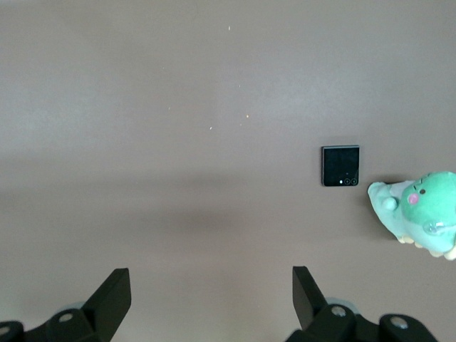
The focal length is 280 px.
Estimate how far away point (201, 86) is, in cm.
57.3
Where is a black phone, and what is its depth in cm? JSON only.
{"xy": [339, 159], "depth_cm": 55.7}
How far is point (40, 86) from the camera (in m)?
0.606
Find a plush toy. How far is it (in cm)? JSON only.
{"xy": [417, 209], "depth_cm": 41.8}
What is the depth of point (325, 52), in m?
0.540
